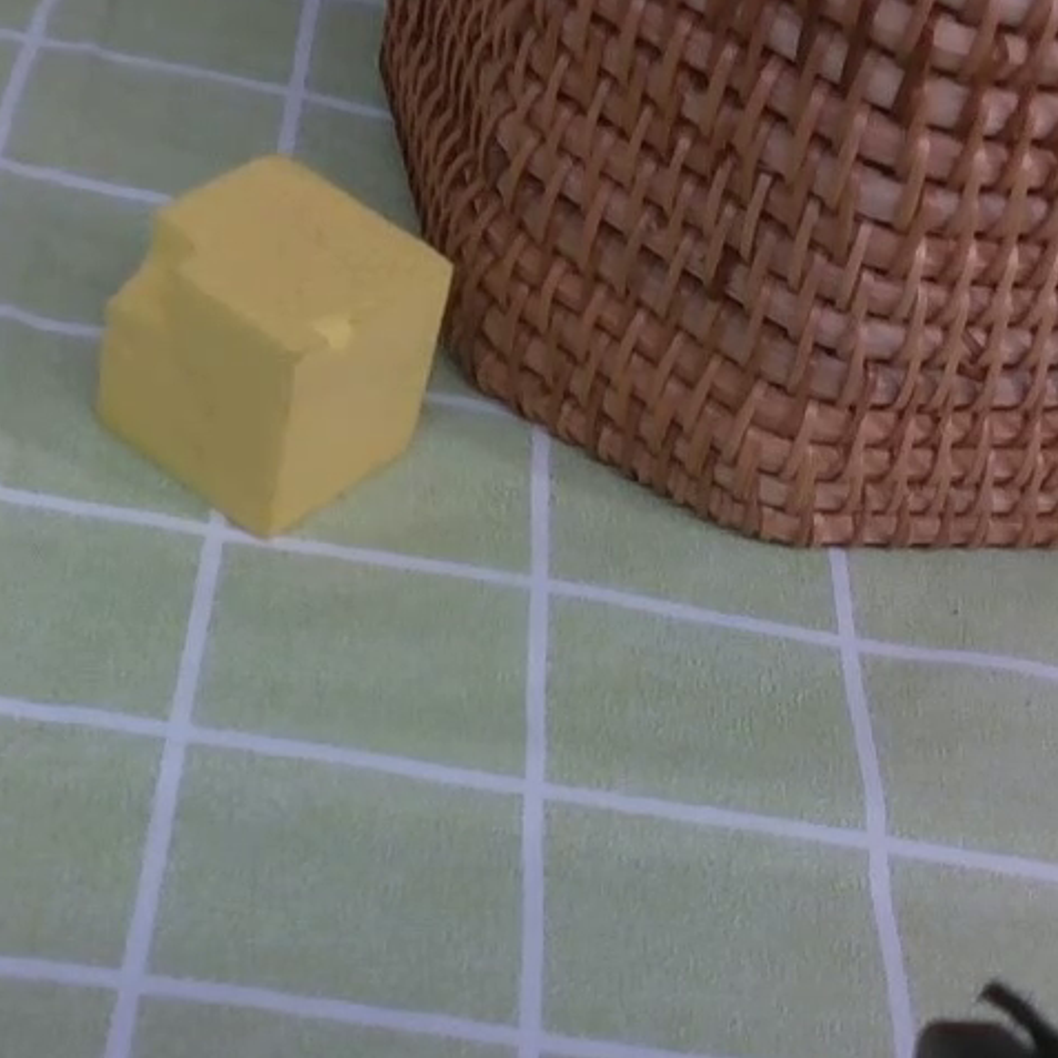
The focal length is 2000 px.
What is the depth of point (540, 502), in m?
0.312
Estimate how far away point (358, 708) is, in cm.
27.4
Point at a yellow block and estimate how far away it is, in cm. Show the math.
Pixel: (273, 340)
Endpoints: (181, 484), (363, 205)
Size in pixels = sqrt((363 - 181)**2 + (484 - 205)**2) = 333 px
Physical size ~ 4.8 cm
Distance from the camera = focal length * physical size / size in pixels = 2000 * 4.8 / 333 = 28.8 cm
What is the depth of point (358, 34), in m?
0.393
